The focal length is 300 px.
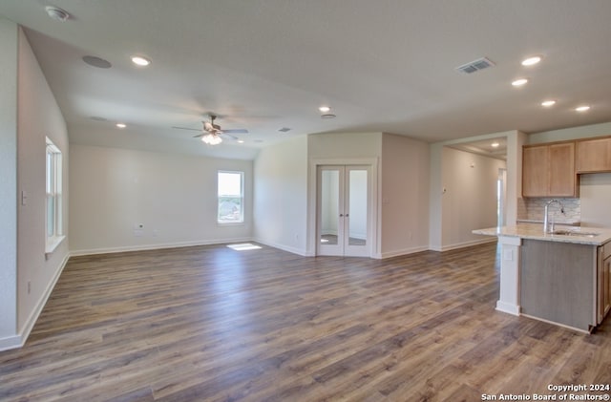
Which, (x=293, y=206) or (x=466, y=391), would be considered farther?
(x=293, y=206)

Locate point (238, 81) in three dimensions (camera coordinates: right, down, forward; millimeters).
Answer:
(-800, -1419, 3584)

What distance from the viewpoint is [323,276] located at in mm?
4984

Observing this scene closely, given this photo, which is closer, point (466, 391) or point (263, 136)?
point (466, 391)

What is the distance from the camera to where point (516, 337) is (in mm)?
2879

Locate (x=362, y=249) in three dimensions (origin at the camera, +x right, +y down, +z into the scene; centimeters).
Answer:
(124, 106, 657)

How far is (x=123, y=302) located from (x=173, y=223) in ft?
13.6

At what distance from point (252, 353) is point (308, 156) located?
468 cm

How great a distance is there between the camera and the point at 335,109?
4656 millimetres

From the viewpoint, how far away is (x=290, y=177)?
7145mm

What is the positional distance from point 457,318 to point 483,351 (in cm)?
73

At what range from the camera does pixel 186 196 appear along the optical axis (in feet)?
25.9

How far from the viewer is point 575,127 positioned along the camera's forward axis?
18.4ft

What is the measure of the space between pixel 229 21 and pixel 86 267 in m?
5.29

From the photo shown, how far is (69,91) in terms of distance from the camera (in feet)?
13.1

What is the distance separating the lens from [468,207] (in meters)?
8.06

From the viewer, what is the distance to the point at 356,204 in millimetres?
6566

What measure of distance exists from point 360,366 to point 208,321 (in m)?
1.68

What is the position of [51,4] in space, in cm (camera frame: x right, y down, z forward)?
(-185, -143, 219)

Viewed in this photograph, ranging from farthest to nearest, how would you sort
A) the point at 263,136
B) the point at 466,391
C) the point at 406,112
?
the point at 263,136
the point at 406,112
the point at 466,391

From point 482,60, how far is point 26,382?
464cm

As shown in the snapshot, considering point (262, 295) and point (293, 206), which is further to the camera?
point (293, 206)

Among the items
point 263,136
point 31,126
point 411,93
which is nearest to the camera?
point 31,126
